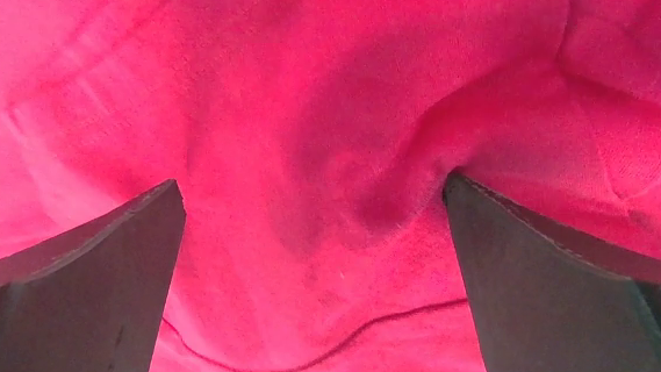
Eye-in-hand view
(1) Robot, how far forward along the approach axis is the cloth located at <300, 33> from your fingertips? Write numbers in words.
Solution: four centimetres
